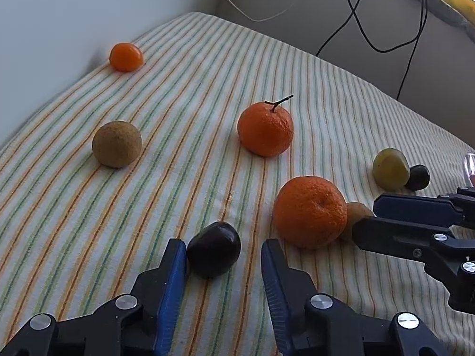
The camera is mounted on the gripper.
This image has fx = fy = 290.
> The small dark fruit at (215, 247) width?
Best guess: 2.6 cm.
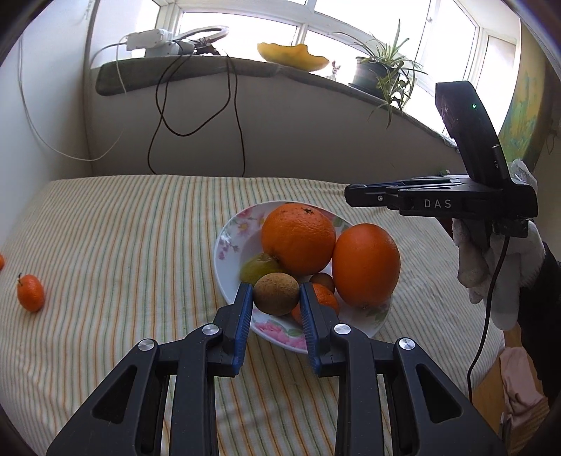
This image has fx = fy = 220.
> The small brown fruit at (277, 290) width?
Best guess: 2.4 cm.
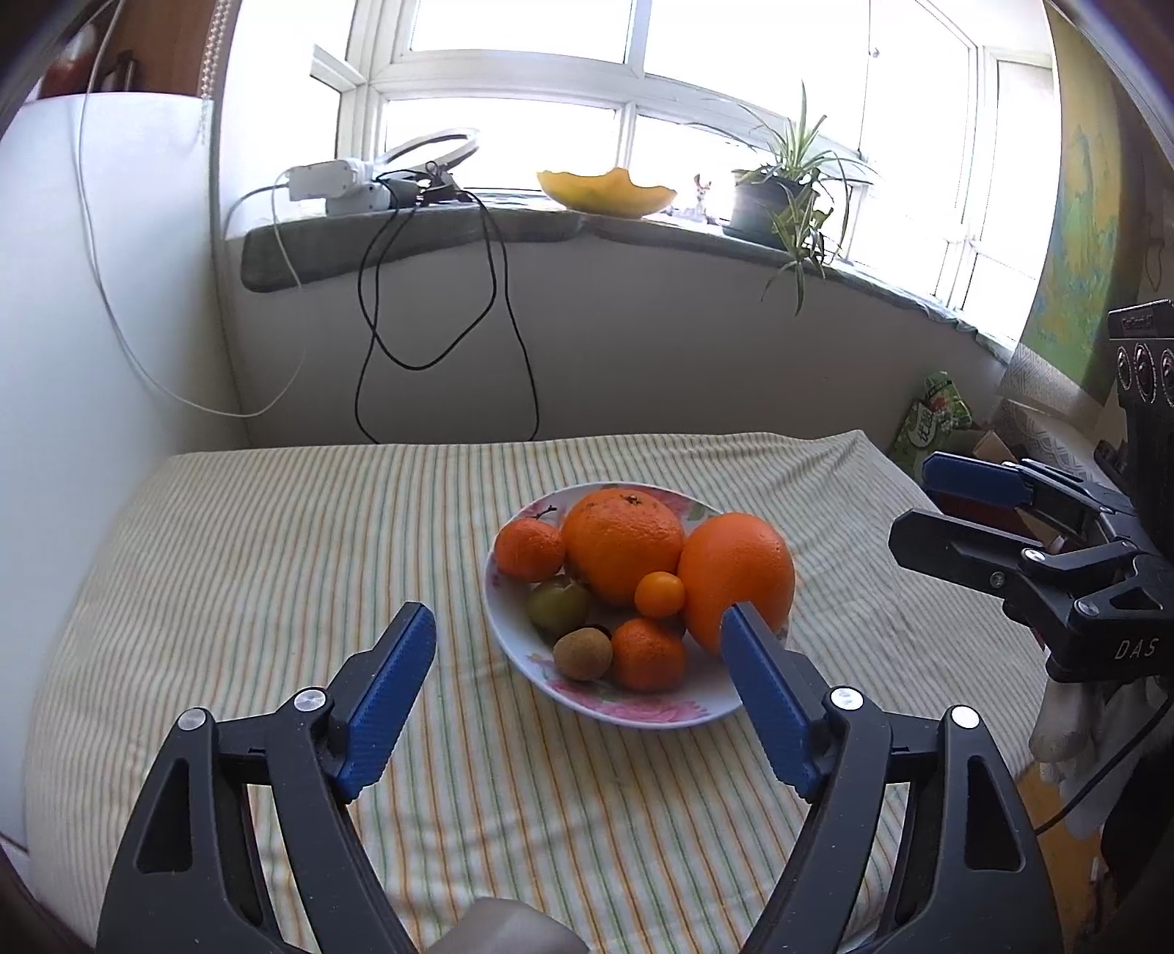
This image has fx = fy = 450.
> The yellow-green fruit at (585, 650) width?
Best guess: 2.7 cm.
